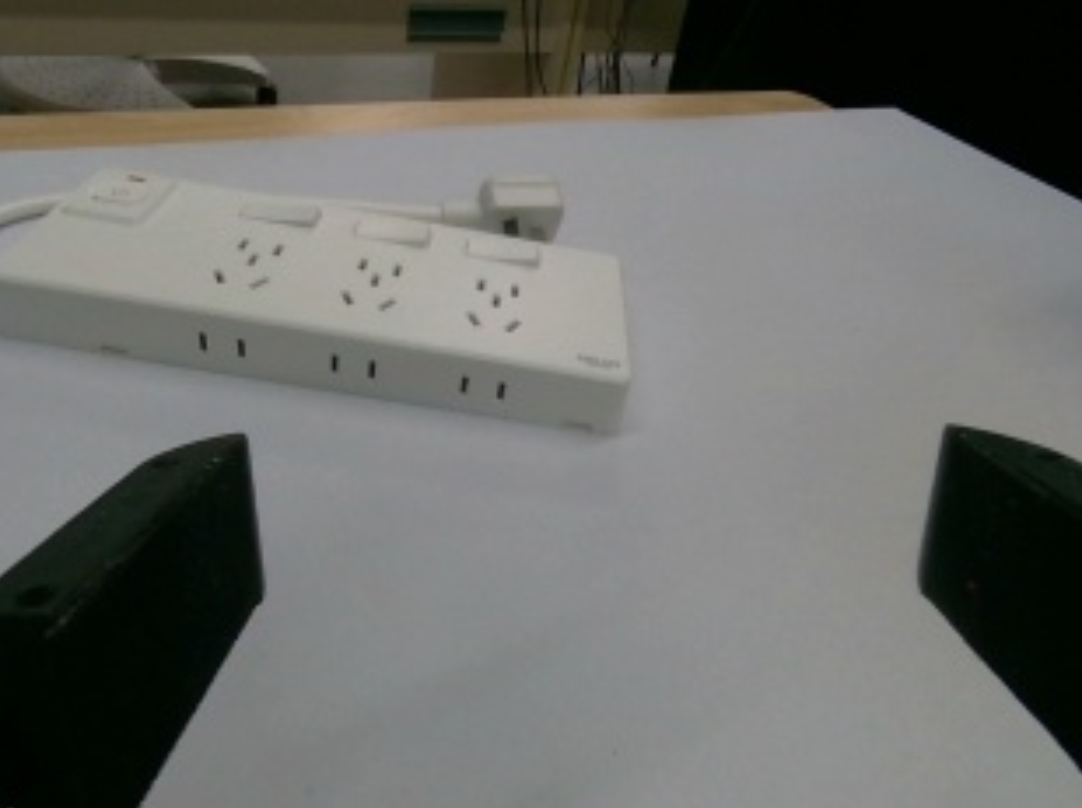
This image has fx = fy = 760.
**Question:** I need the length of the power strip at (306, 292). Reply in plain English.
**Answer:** My estimate is 8.3 in.

